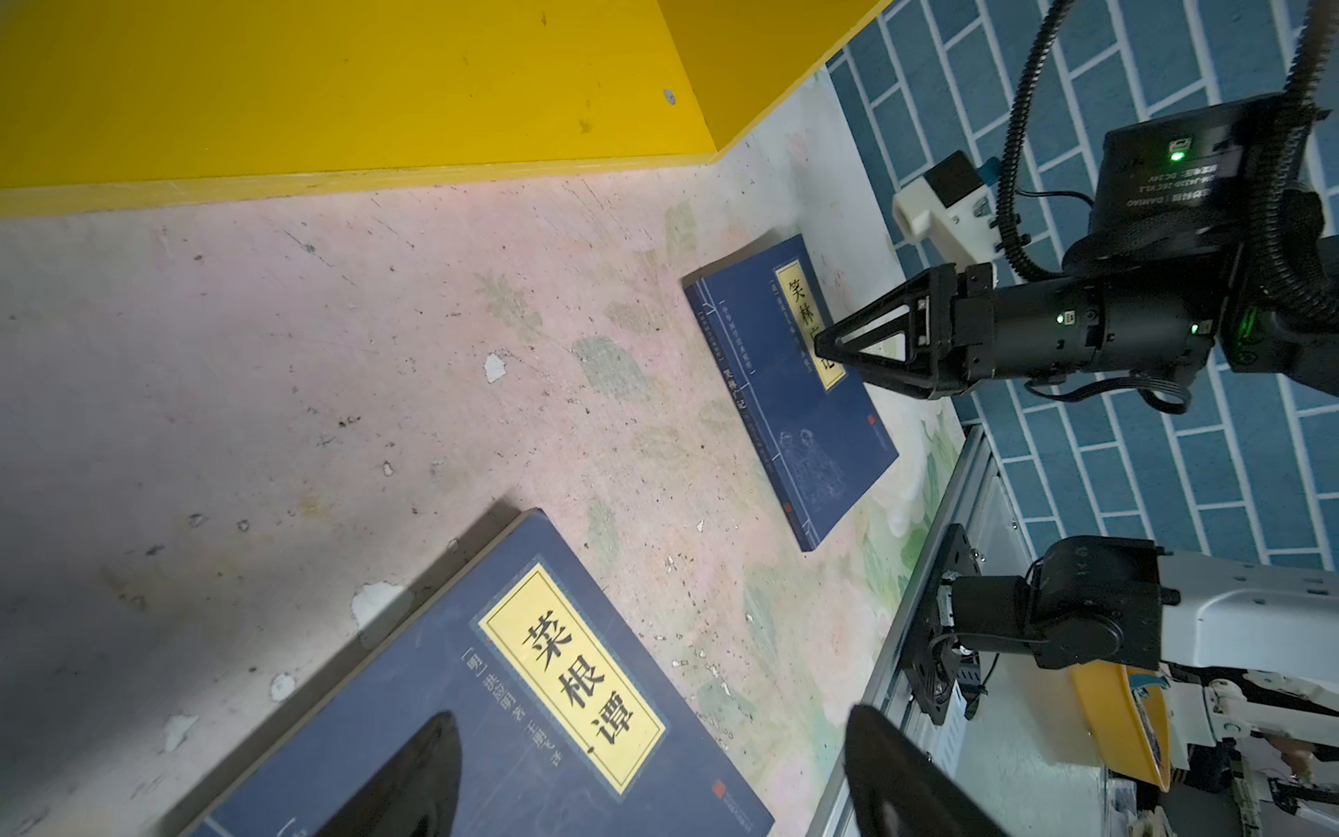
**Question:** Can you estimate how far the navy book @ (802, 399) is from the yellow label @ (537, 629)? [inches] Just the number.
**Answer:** 9.5

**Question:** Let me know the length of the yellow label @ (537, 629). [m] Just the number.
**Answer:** 0.091

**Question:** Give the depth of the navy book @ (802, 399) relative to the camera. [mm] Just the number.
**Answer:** 339

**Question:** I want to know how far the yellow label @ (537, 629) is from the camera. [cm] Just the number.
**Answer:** 18.2

